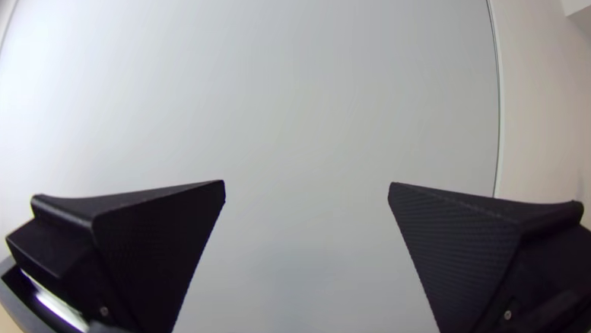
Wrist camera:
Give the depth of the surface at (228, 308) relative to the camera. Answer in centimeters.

54.7

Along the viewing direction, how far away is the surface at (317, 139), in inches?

20.4

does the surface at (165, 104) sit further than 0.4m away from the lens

yes

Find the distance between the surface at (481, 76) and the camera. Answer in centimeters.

51.2

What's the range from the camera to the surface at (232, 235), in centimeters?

53.1

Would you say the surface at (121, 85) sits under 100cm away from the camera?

yes

